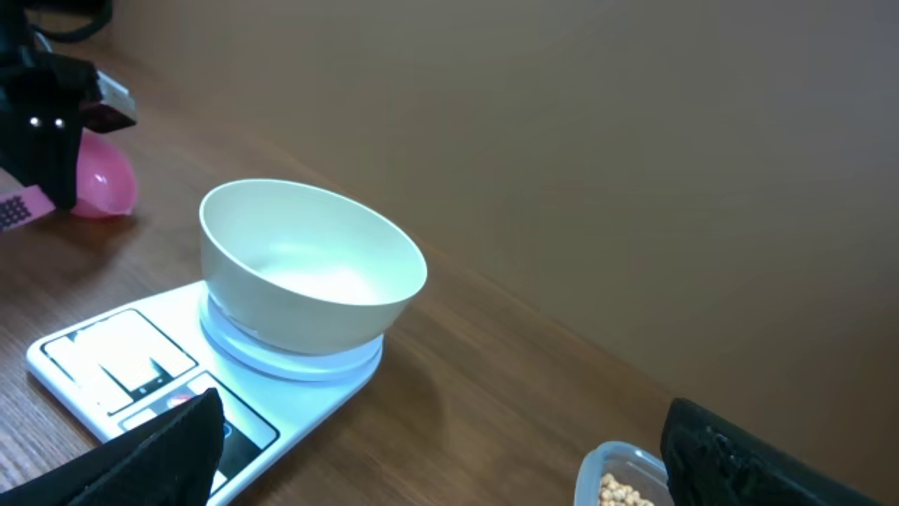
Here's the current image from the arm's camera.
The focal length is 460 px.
the bowl at (x=316, y=269) depth estimate: 0.399 m
the scale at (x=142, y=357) distance (gripper tips): 0.264 m
the pink scoop offset from fingertips along pointing direction: 0.320 m
